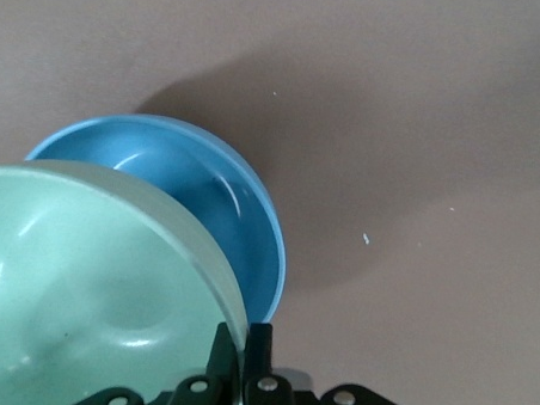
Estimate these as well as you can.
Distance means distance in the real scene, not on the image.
(1) need distance point (210,210) to point (509,366)
Solution: 20.4 centimeters
(2) What's the distance from my viewpoint to point (361,136)?
Solution: 23.4 centimeters
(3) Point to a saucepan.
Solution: Saucepan not visible
(4) Is there a blue bowl in this image? True or false?
Solution: True
